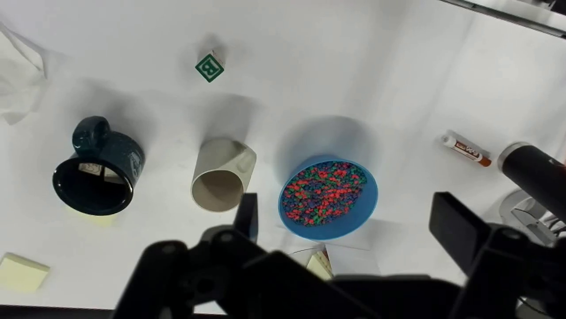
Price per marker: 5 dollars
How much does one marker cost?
5 dollars
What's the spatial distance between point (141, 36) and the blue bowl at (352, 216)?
454 millimeters.
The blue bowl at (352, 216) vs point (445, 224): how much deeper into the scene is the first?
461 millimeters.
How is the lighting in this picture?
The white surface is lit well enough to see everything, with soft shadows around the objects.
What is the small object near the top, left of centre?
A small block with a green letter
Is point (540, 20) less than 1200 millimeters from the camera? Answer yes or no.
Yes.
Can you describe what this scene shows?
A white tabletop is seen from above, with the dark gripper fingers reaching in from the bottom edge. On it are a dark mug, a pale cup, a bowl full of small colourful pieces, a marker and a small lettered block. There are also some pale sticky notes, a crumpled white item and a black cylindrical object near the edges.
